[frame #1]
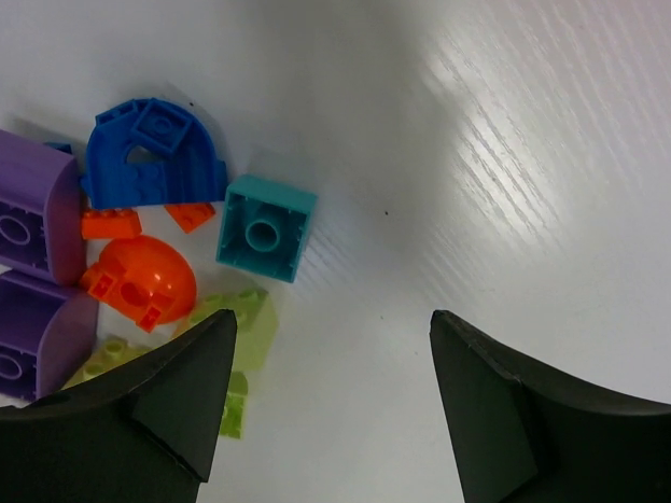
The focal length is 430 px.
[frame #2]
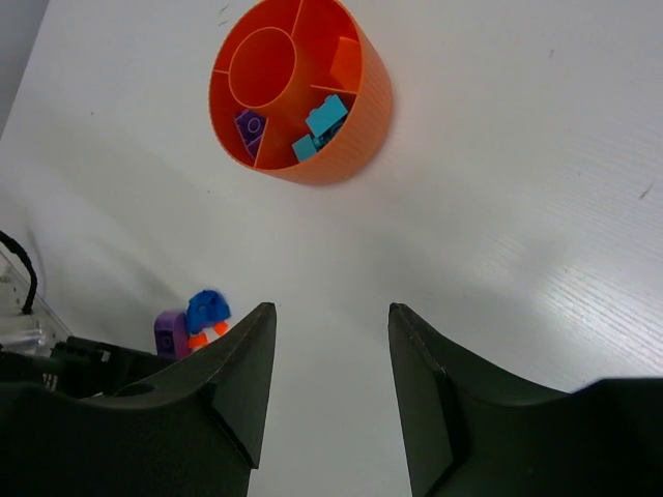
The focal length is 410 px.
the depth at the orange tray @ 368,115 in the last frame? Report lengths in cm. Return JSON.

{"value_cm": 31.9}

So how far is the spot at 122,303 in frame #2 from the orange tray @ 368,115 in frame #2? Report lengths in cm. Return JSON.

{"value_cm": 41.1}

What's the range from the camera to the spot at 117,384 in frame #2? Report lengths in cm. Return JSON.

{"value_cm": 36.7}

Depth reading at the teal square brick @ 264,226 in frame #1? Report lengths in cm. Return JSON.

{"value_cm": 16.6}

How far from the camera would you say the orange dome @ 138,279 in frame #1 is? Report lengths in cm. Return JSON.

{"value_cm": 18.6}

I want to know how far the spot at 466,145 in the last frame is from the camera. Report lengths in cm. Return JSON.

{"value_cm": 35.5}

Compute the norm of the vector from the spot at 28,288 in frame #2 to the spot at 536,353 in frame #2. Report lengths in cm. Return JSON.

{"value_cm": 69.0}

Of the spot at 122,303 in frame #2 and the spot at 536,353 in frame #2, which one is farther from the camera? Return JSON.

{"value": "spot at 122,303 in frame #2"}

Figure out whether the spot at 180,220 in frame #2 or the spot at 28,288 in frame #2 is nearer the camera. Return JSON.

{"value": "spot at 180,220 in frame #2"}

